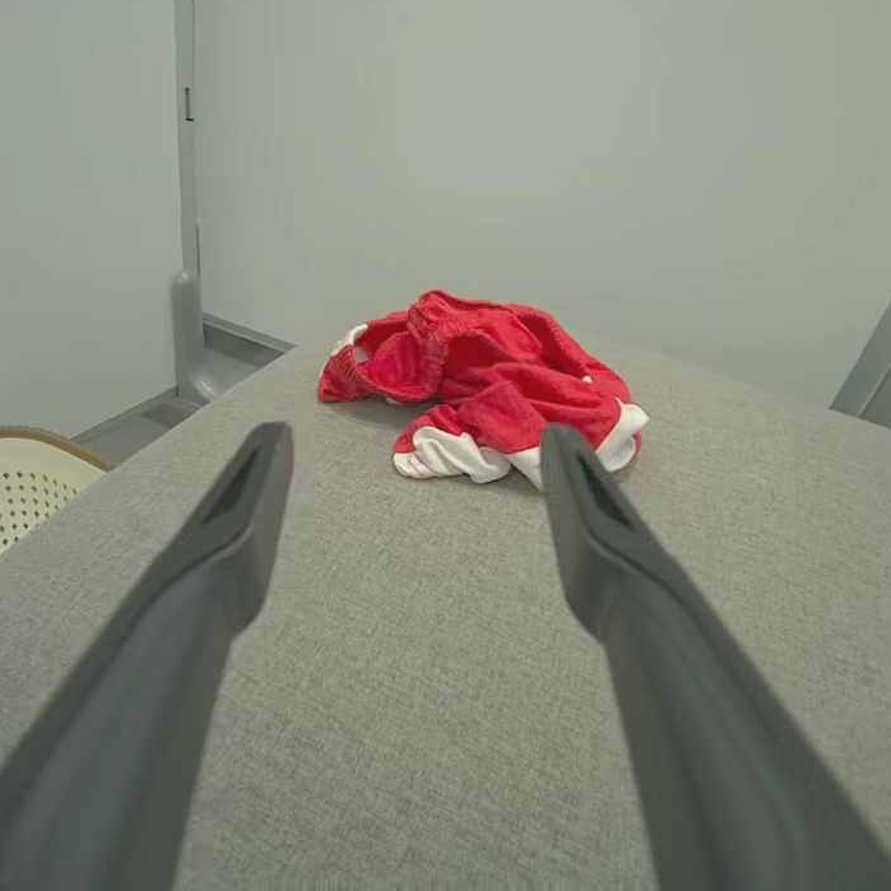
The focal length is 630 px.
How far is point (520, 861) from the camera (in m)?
0.190
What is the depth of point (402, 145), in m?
0.834
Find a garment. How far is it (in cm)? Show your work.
Location: (483, 357)
Edge pixels: (326, 366), (646, 424)
Size in the image = sqrt((646 - 326)^2 + (424 - 366)^2) = 325 px
Real size: about 17.8 cm
Distance = focal length * real size / size in the image = 630 * 17.8 / 325 = 34.5 cm
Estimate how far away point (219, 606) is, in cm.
7.5
